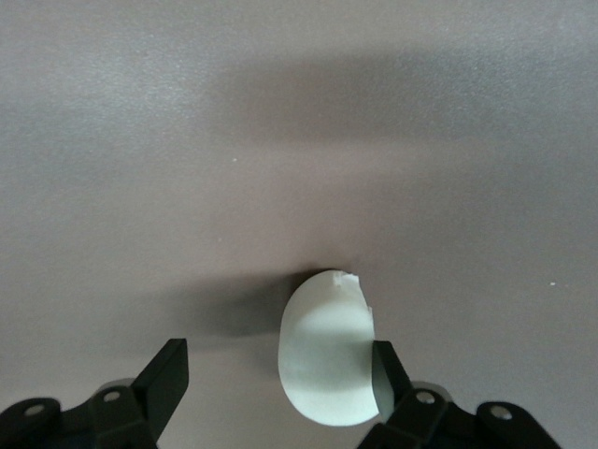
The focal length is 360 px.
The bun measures 4 cm across.
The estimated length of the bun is 6 cm.
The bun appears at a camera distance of 14 cm.
